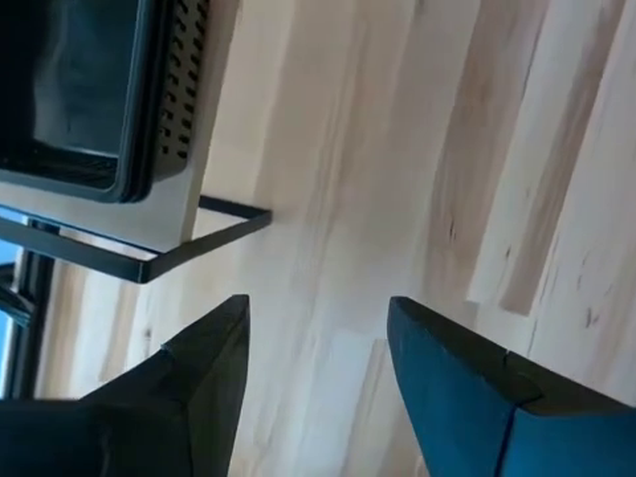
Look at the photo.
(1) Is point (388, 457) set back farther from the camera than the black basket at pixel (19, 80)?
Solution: Yes.
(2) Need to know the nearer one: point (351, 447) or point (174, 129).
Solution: Point (174, 129).
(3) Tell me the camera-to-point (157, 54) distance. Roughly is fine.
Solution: ~0.14 m.
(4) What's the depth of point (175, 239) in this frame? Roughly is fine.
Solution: ~0.21 m.
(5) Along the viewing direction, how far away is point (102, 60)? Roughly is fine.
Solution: ~0.20 m.
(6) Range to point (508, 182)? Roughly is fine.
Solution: ~0.32 m.
